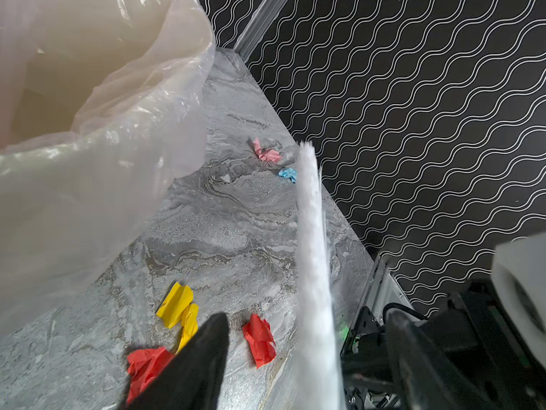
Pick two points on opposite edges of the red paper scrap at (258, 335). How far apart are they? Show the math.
Real size ≈ 7.3 cm
Opposite edges: (250, 316), (269, 362)
Size in the image = sqrt((269 - 250)^2 + (362 - 316)^2) = 50 px
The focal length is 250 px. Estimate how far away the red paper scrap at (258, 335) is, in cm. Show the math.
Distance from the camera = focal length * real size / size in the image = 250 * 7.3 / 50 = 36.5 cm
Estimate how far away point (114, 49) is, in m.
0.231
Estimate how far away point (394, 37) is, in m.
0.587
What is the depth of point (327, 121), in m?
0.727
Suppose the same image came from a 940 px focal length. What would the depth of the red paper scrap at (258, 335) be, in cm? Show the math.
Distance from the camera = focal length * real size / size in the image = 940 * 7.3 / 50 = 137.2 cm
